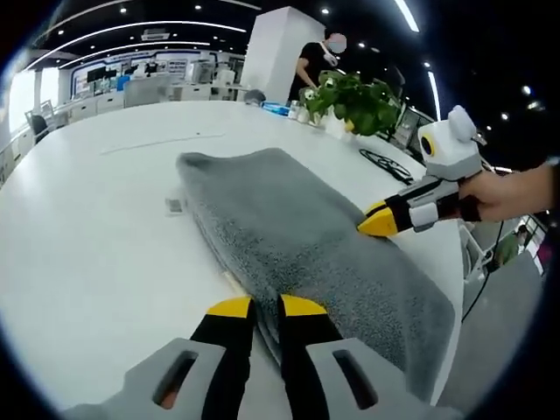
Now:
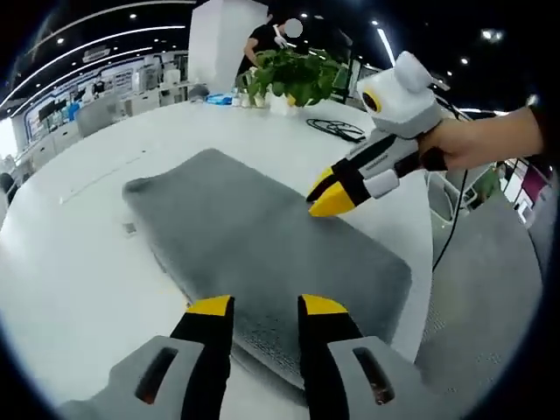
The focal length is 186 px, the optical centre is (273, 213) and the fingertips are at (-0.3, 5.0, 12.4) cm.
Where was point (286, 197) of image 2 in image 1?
[348, 208]
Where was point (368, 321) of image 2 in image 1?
[408, 356]
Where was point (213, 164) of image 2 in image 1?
[277, 162]
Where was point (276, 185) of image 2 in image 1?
[339, 197]
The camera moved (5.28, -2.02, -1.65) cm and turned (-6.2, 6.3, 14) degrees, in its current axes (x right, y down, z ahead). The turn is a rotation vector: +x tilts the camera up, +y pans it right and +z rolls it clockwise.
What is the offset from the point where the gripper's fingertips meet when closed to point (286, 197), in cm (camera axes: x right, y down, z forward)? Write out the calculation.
Match in image 1: (348, 208)
Lens distortion: too large to triangulate
Depth by eye ≈ 23.6 cm
Right of the camera = (x - centre x) * depth / focal length = (286 - 273) * 23.6 / 186 = 1.6 cm
Down from the camera = (y - centre y) * depth / focal length = (197 - 213) * 23.6 / 186 = -2.0 cm
Offset = (right, down, depth) - fingertips = (1.6, -2.0, 23.6) - (-0.3, 5.0, 12.4) = (1.9, -7.0, 11.2) cm
Between the fingers? no
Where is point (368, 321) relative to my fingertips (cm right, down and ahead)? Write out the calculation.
Match in image 1: (408, 356)
Lens distortion: too large to triangulate
Depth by eye ≈ 12.6 cm
Right of the camera ≈ 8.3 cm
Down from the camera ≈ 9.4 cm
Offset = (right, down, depth) - fingertips = (8.3, 9.4, 12.6) - (-0.3, 5.0, 12.4) = (8.6, 4.4, 0.2) cm
Between the fingers? no
